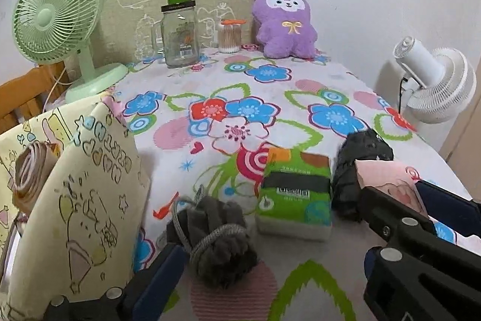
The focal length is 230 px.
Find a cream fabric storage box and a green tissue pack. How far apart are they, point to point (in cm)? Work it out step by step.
Cream fabric storage box: at (83, 196), depth: about 8.9 cm
Green tissue pack: at (295, 198), depth: about 16.1 cm
Difference in the image plane: about 11.3 cm
Depth difference = 16.1 - 8.9 = 7.2 cm
Straight-line distance = sqrt(difference in the image plane^2 + depth difference^2) = sqrt(11.3^2 + 7.2^2) = 13.4 cm
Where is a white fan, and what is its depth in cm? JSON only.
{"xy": [439, 83], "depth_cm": 51.3}
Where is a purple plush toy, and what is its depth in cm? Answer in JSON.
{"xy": [285, 21], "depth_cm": 41.0}
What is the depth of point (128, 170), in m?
0.148
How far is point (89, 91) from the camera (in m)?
0.345
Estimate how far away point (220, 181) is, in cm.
20.4
